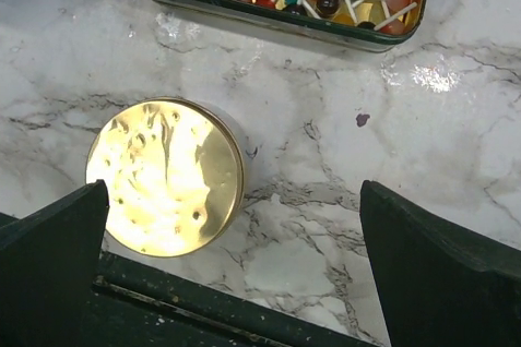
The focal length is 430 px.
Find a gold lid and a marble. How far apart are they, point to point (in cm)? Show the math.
Gold lid: at (166, 157), depth ~ 21.9 cm
Marble: at (470, 119), depth ~ 26.9 cm
Gap across the image ~ 18.3 cm
Depth gap = 26.9 - 21.9 = 5.0 cm
Total distance = sqrt(gap across the image**2 + depth gap**2) = sqrt(18.3**2 + 5.0**2) = 19.0 cm
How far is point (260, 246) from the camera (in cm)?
28.6
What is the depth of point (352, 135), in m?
0.28
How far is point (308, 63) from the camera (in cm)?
27.6
